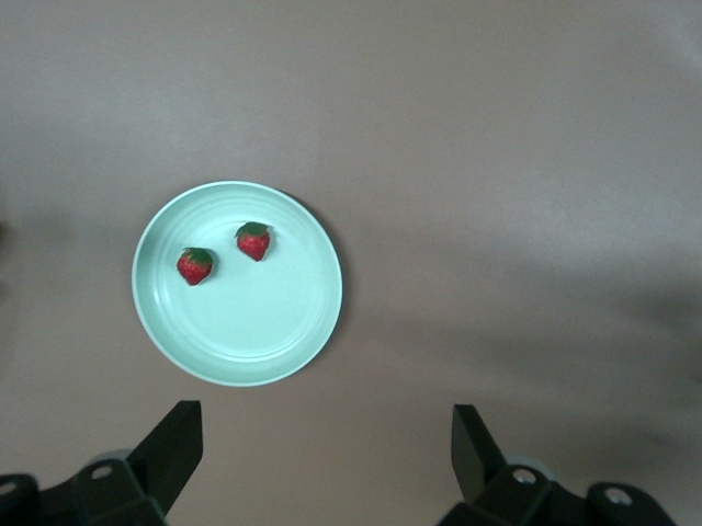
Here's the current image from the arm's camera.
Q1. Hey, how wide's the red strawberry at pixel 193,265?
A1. 1.2 inches.

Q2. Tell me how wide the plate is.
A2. 7.8 inches.

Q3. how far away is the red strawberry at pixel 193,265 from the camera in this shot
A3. 15.5 inches.

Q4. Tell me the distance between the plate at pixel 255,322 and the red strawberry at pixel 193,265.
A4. 3.2 inches.

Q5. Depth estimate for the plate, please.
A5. 16.7 inches.

